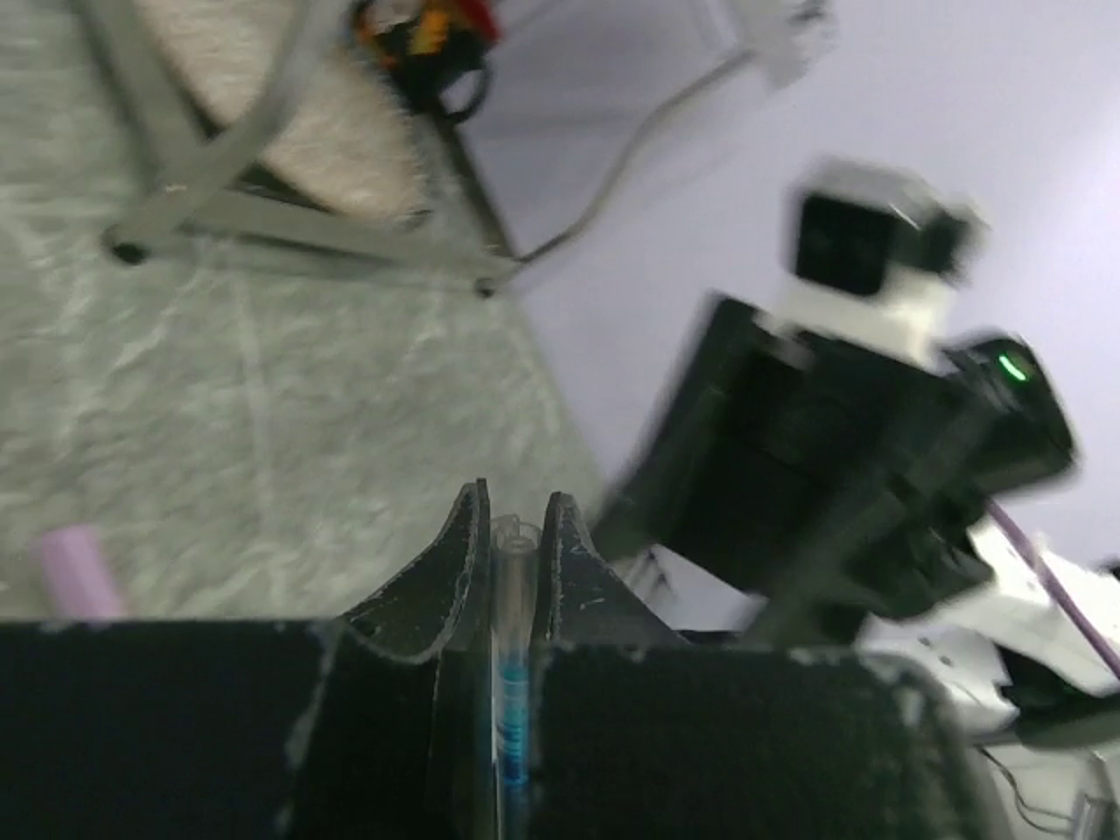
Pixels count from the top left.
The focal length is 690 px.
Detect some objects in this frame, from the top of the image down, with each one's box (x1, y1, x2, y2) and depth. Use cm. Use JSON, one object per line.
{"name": "gray metal stand", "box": [77, 0, 518, 294], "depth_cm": 35.3}
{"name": "beige cushion", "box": [136, 0, 425, 220], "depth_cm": 53.8}
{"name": "black red tool bag", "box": [350, 0, 500, 122], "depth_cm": 61.1}
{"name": "pink cylinder", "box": [40, 525, 126, 620], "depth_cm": 29.6}

